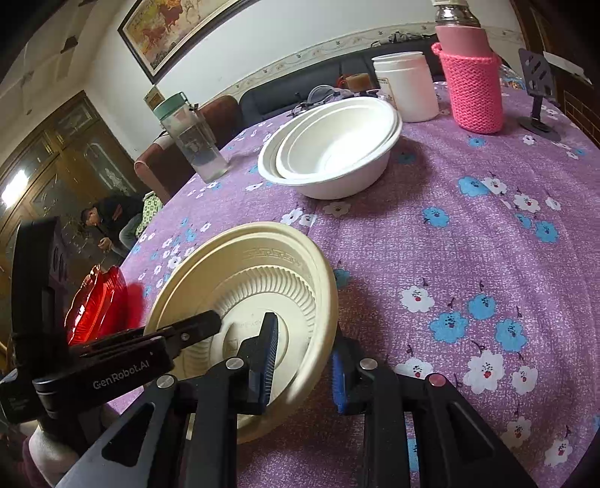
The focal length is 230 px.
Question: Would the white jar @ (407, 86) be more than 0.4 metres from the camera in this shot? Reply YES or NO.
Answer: NO.

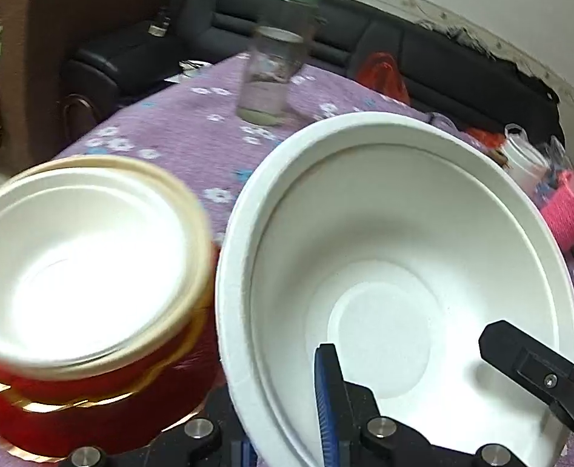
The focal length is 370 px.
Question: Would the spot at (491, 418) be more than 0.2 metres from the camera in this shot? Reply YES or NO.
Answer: NO.

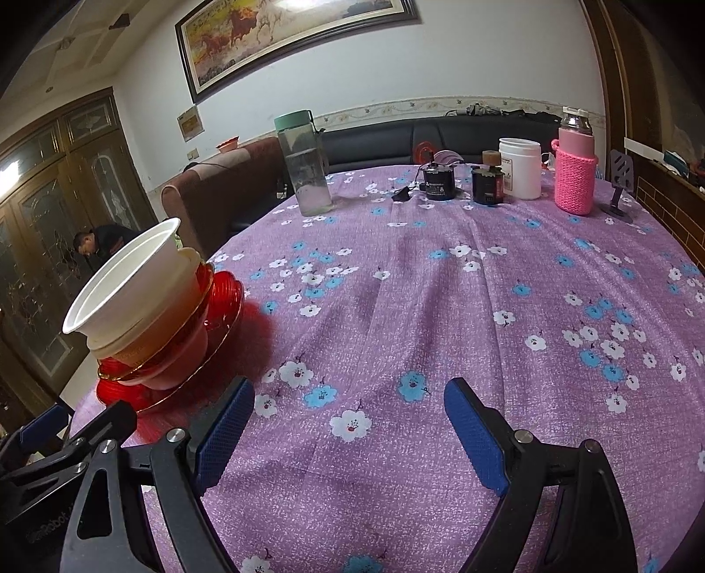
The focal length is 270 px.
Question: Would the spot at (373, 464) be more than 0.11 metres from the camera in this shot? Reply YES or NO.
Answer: YES.

